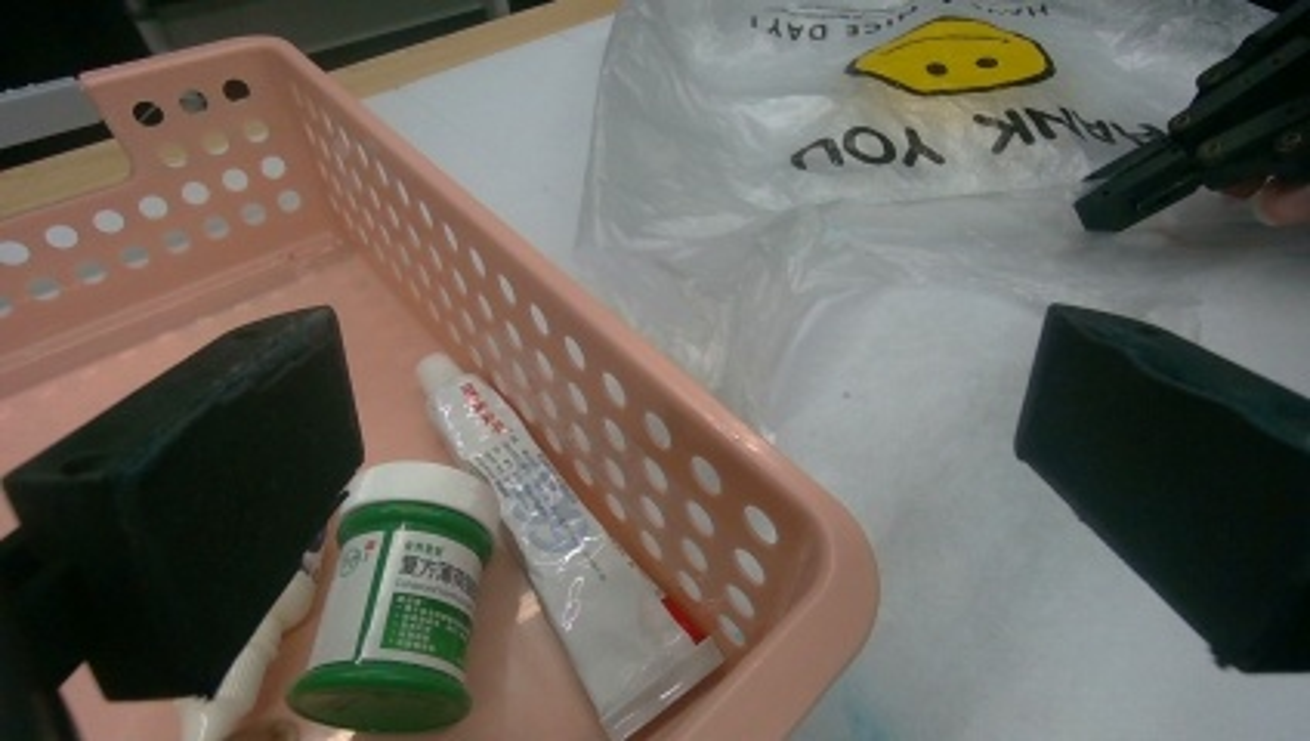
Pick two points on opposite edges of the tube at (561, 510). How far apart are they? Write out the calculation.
Actual span ≈ 10.8 cm
Endpoints: (493, 387), (669, 703)
Span in the image = √((669 - 493)² + (703 - 387)²) = 362 px
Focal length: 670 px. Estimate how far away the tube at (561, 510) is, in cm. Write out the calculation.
Depth = focal length · actual span / span in the image = 670 · 10.8 / 362 = 20.0 cm
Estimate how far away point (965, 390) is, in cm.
23.5
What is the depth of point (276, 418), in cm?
6.7
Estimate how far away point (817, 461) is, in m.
0.216
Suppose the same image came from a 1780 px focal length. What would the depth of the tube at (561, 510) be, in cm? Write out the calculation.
Depth = focal length · actual span / span in the image = 1780 · 10.8 / 362 = 53.1 cm
